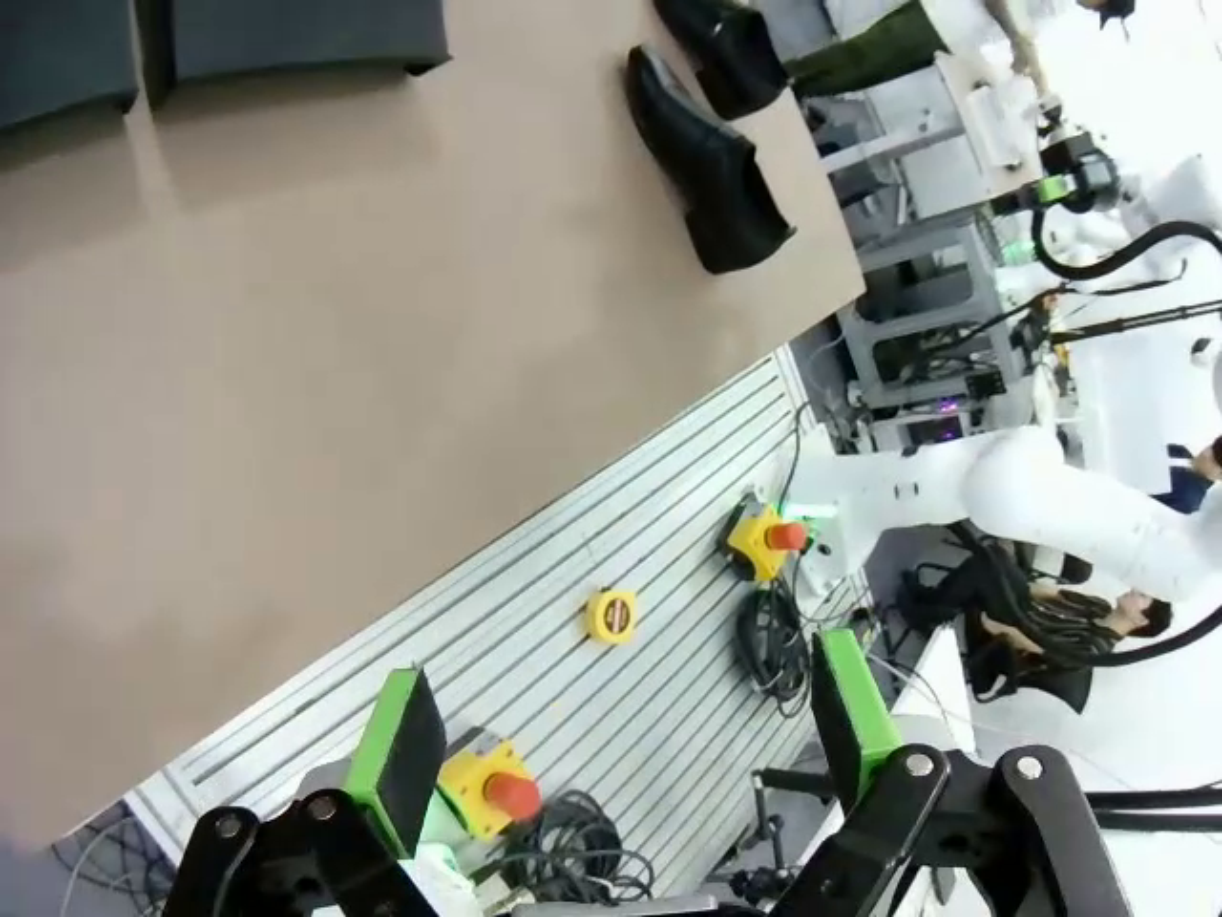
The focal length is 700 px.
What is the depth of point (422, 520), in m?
0.480
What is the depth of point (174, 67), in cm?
31.0
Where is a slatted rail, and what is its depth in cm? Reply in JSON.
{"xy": [571, 650], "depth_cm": 73.3}
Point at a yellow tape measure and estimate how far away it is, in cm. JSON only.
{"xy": [611, 616], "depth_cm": 75.6}
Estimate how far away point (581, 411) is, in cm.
59.2
